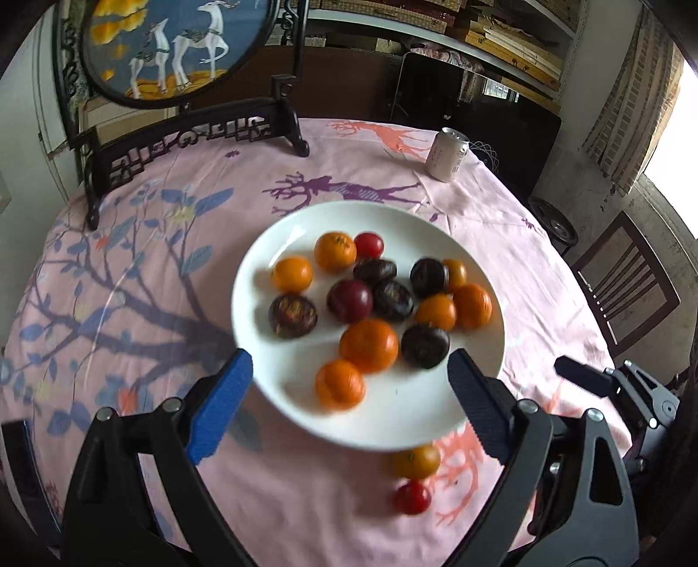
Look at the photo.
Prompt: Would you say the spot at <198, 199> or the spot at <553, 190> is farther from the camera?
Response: It would be the spot at <553, 190>.

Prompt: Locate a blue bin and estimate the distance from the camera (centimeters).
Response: I don't see any blue bin in this image.

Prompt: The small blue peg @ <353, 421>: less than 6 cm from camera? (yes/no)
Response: This photo doesn't show any small blue peg.

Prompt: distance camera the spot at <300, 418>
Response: It's about 15.7 cm away.

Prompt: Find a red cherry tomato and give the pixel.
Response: <412, 497>

